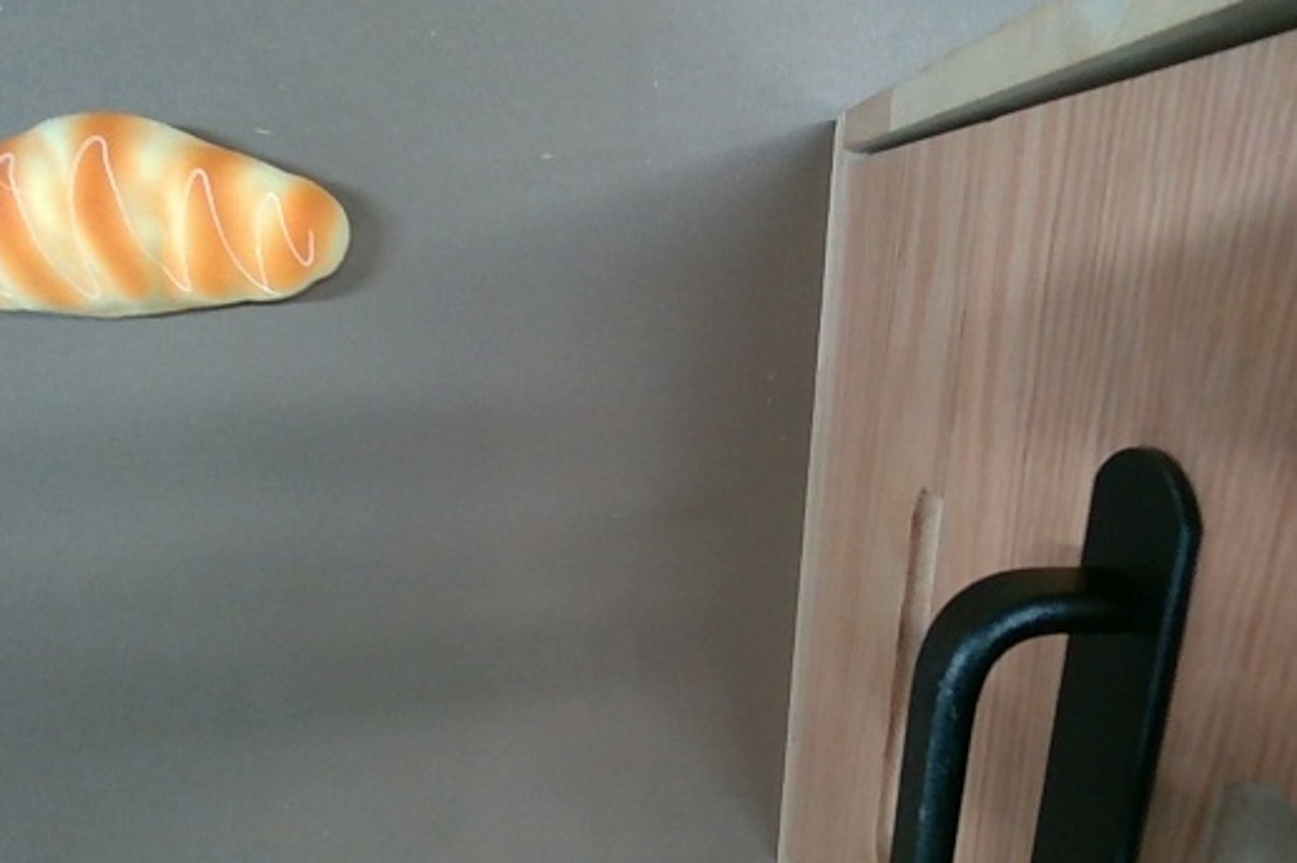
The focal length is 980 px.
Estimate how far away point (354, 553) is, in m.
0.390
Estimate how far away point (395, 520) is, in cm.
38.9
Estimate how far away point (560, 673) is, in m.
0.421
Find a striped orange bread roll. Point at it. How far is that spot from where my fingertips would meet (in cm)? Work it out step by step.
Where the fingertips would meet: pixel (720, 858), depth ~ 16.3 cm
Striped orange bread roll: pixel (119, 217), depth ~ 30.9 cm
Forward = object depth - fingertip depth = 30.9 - 16.3 = 14.6 cm
Right of the fingertips ~ -20.3 cm
Down from the fingertips ~ -15.8 cm
Straight-line distance = sqrt(forward**2 + right**2 + down**2) = sqrt(14.6**2 + (-20.3)**2 + (-15.8)**2) = 29.6 cm
